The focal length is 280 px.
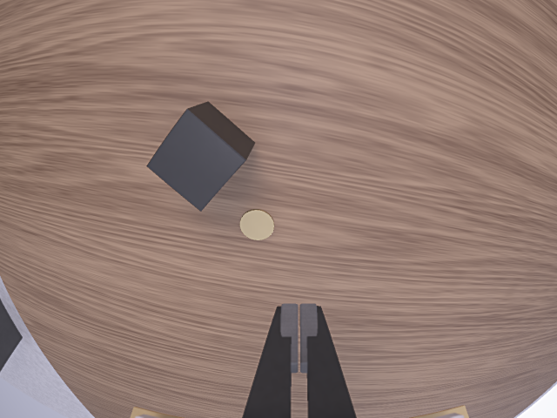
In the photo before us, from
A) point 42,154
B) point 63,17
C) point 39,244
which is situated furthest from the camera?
point 39,244

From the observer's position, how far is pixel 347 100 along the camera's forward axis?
14.5cm

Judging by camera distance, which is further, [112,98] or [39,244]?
[39,244]

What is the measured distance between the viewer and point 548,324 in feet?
0.797

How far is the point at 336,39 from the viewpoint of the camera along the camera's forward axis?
13.0cm

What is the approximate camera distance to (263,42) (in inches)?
5.23

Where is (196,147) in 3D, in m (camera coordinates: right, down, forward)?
(-0.038, -0.028, 0.124)

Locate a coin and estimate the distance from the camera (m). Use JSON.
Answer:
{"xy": [257, 224], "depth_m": 0.180}

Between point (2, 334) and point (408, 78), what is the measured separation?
2.852 metres

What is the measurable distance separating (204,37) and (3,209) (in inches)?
10.17

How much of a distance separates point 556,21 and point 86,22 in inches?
12.82

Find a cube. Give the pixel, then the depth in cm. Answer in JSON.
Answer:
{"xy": [201, 154], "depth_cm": 12.5}

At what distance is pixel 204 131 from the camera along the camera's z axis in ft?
0.395

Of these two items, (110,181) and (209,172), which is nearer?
(209,172)

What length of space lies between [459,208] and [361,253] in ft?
0.259

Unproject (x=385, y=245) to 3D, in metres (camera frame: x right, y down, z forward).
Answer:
(0.075, 0.025, 0.186)

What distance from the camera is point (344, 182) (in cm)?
16.7

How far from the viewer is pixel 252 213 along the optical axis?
176mm

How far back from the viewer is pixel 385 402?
30.2 cm
